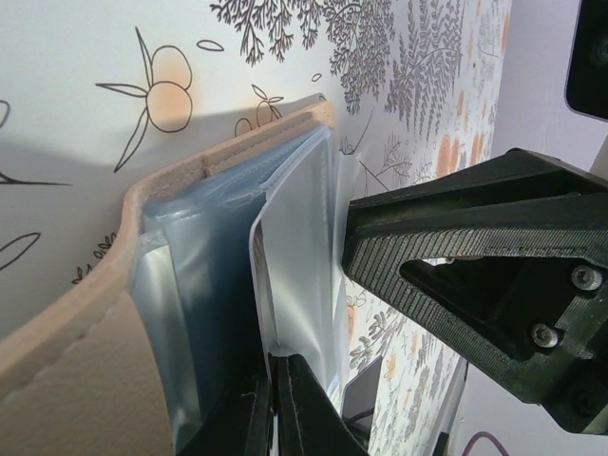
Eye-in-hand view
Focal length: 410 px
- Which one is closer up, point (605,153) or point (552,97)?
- Point (605,153)
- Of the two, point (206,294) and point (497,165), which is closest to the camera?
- Point (206,294)
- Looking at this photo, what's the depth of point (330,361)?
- 15.2 cm
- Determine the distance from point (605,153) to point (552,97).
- 48.0 cm
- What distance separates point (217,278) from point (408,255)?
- 6.1 cm
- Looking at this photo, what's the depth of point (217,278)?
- 8.1 cm
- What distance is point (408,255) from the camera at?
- 12.0 cm
